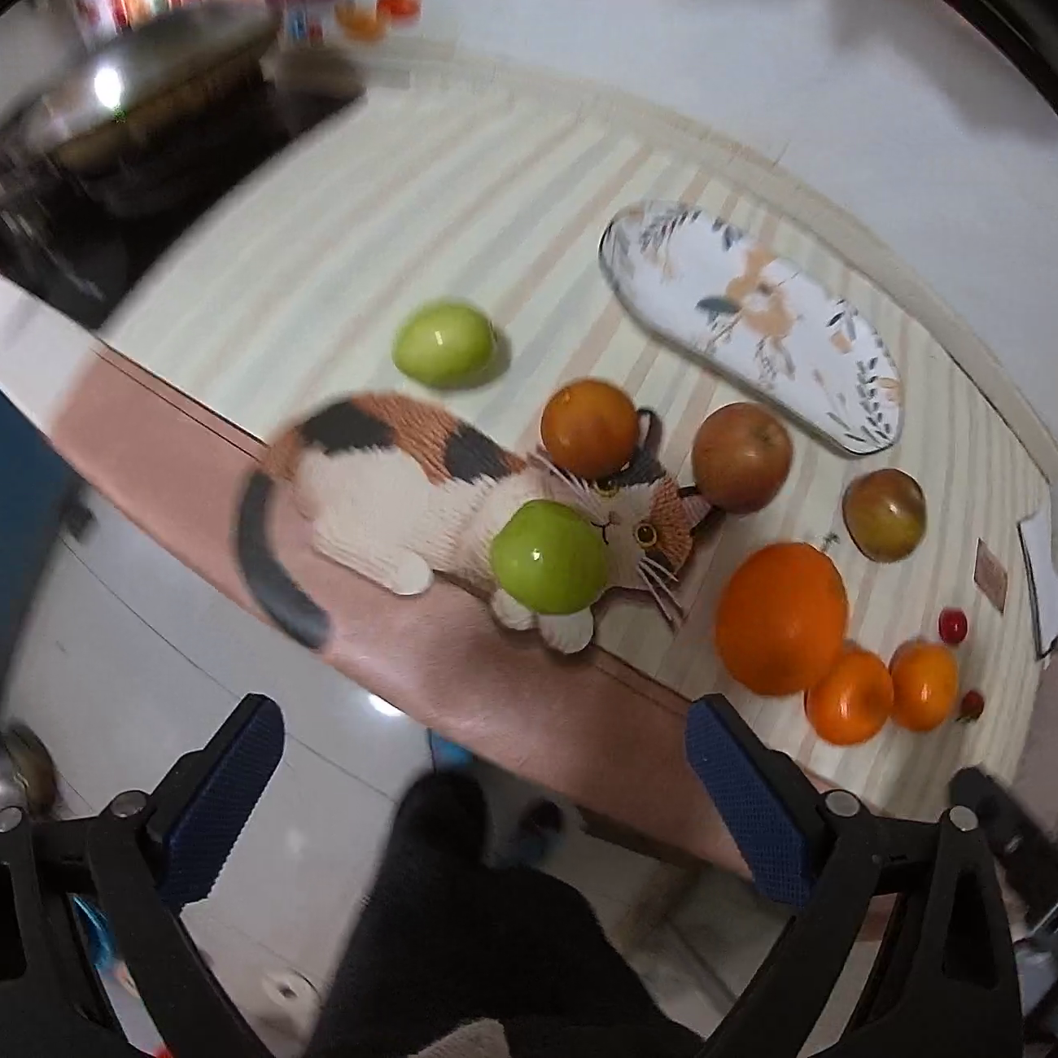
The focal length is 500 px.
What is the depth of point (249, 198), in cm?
32.9
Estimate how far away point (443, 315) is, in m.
0.250
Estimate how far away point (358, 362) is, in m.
0.296
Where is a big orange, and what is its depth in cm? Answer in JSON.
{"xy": [784, 608], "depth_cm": 21.6}
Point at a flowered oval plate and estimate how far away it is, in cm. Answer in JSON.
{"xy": [692, 277], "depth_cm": 31.2}
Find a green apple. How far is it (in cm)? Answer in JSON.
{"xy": [548, 556], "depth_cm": 23.1}
